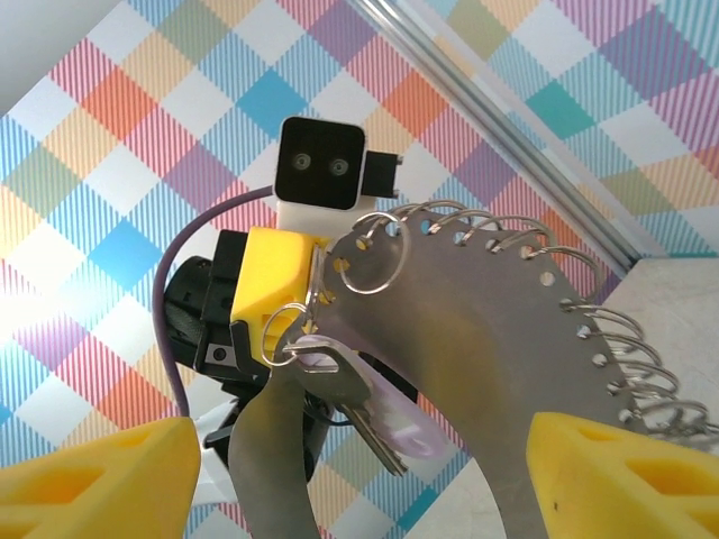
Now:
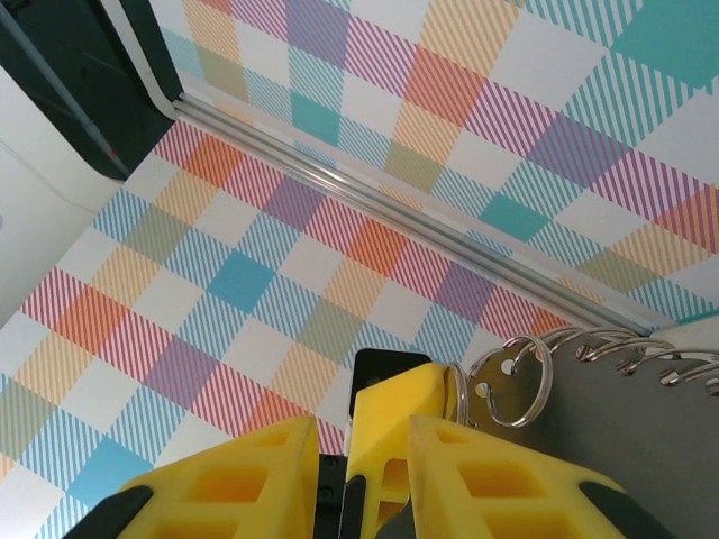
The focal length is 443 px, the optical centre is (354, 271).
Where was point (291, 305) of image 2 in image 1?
hidden
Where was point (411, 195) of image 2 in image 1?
[466, 58]
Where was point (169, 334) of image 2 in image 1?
[193, 138]
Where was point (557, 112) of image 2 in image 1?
[654, 5]
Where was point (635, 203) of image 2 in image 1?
[685, 130]
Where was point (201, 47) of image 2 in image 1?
out of view
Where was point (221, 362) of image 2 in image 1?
[239, 178]
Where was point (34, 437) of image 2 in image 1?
[60, 203]
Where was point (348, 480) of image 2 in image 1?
moved
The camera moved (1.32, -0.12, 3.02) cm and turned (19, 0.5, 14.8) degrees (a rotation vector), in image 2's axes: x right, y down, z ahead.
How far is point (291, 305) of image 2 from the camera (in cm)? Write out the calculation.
In image 1: hidden, so can't triangulate
Depth by eye ≈ 75.2 cm
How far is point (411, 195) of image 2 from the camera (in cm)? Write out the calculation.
In image 1: (466, 58)
Lens distortion: small
With the camera's turn undone = (466, 58) rotated by (-19, -0.5, -14.8) degrees = (416, 200)
Disparity in x = 416 - 411 = 5 px, too small to triangulate
Depth by eye ≈ 76.7 cm
